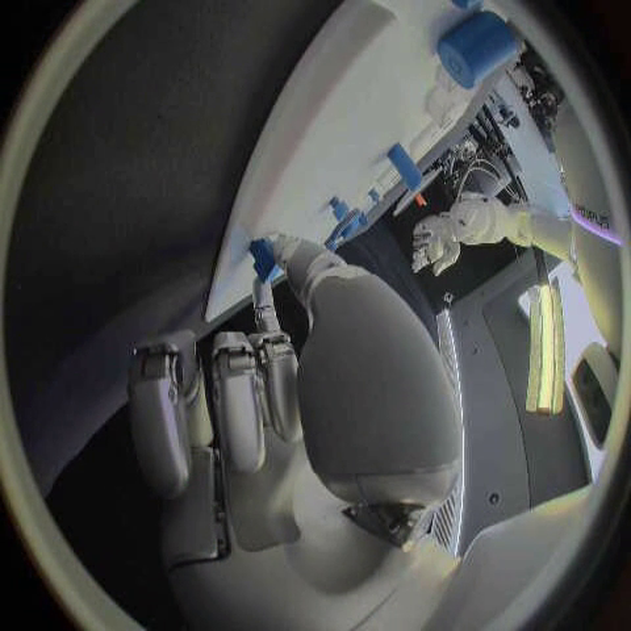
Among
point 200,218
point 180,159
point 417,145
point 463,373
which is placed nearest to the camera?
point 180,159

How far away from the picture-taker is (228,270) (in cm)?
13.1

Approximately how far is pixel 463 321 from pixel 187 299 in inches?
113.08

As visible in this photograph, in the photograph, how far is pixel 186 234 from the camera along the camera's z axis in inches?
3.04

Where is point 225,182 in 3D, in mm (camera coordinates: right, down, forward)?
(-42, -53, 72)

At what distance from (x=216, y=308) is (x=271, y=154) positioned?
0.466 ft

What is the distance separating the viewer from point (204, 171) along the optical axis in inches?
2.31

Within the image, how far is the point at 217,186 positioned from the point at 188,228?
0.024 meters

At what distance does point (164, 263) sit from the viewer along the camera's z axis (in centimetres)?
7.8

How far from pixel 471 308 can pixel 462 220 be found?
251.5cm

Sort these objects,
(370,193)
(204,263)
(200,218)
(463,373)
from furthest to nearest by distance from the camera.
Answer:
(463,373) → (370,193) → (204,263) → (200,218)

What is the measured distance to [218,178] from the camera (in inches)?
2.65

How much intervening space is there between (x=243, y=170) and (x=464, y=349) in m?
2.488

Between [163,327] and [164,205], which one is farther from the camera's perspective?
[163,327]

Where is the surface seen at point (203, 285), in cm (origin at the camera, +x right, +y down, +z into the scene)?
(-8.8, -2.0, 12.9)

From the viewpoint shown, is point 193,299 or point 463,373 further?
point 463,373

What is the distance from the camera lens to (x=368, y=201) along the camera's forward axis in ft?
0.981

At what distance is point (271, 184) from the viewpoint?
7.6 centimetres

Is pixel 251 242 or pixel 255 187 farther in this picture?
pixel 251 242

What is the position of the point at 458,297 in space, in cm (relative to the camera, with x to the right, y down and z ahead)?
(239.5, -23.9, 230.2)

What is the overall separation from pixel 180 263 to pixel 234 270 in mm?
53

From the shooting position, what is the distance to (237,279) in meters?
0.159

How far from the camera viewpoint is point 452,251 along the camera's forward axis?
345 mm
